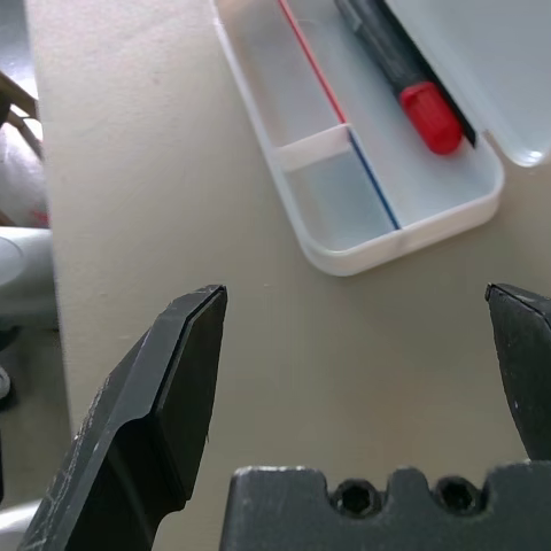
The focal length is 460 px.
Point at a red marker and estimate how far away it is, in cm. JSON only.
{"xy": [424, 103], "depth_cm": 20.8}
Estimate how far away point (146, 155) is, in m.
0.236
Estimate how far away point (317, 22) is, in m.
0.255
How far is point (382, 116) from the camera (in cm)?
21.7
